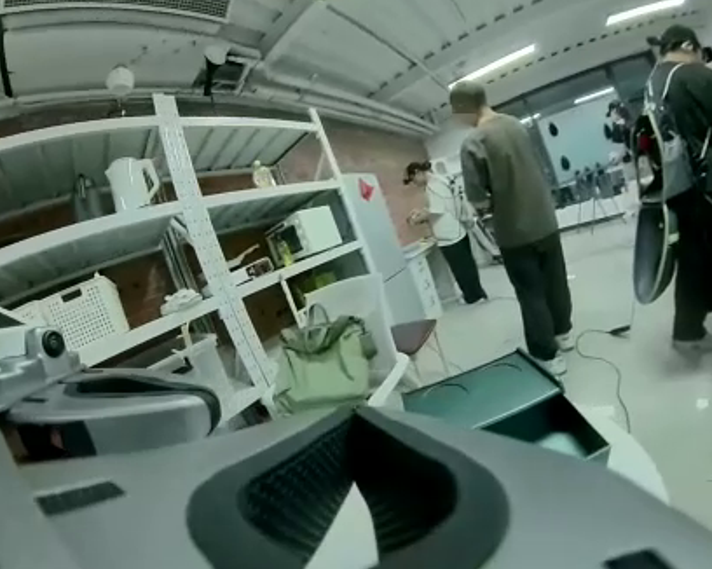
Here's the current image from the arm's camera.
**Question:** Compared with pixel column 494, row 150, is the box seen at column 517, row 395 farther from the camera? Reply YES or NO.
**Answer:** NO.

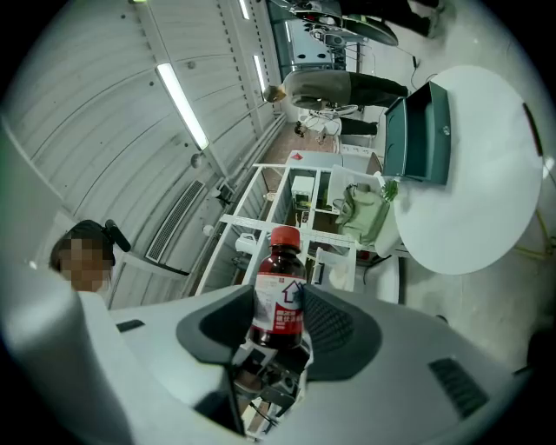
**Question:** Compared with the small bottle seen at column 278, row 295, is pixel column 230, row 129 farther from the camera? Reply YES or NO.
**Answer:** YES.

